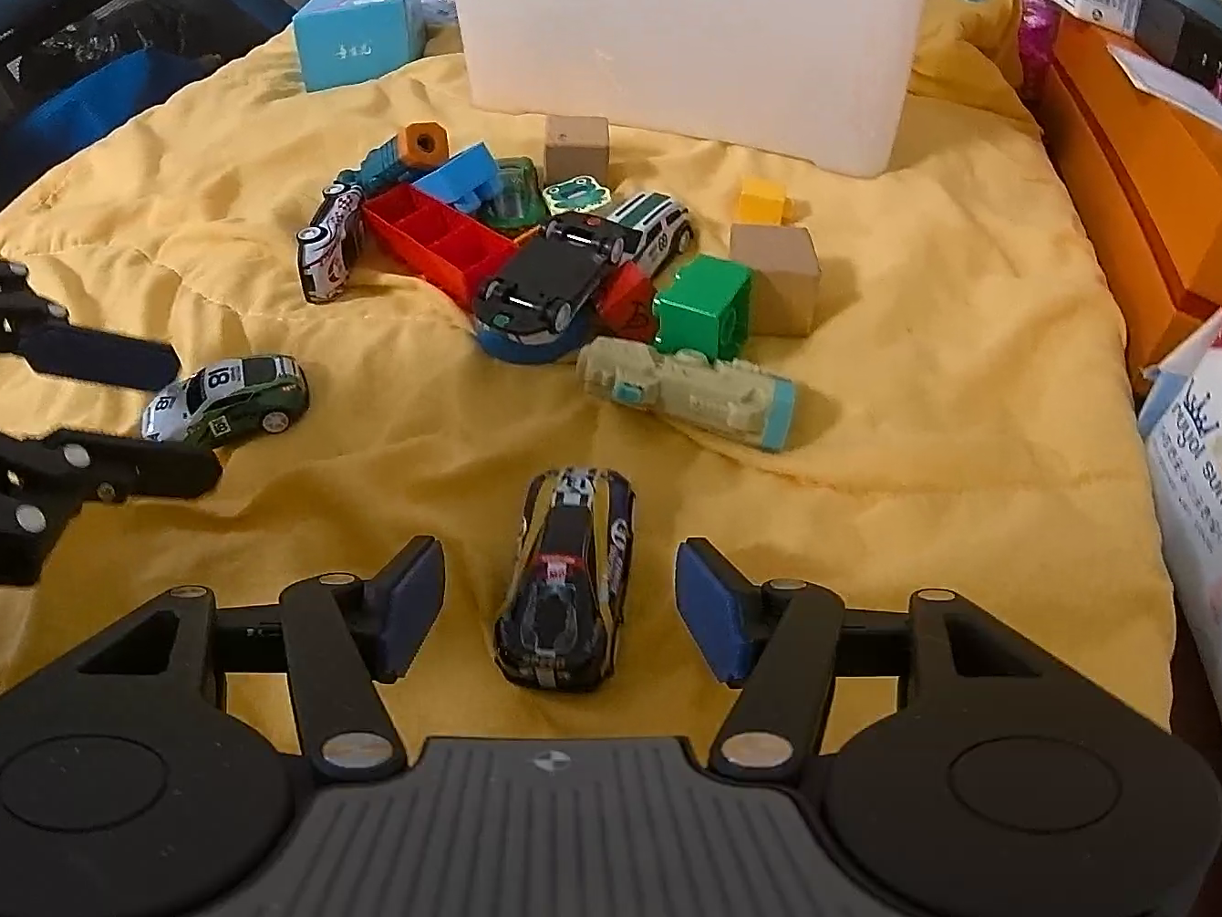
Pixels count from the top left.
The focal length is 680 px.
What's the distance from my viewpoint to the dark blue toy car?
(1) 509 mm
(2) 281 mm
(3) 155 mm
3
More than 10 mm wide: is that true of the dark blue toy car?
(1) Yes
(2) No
1
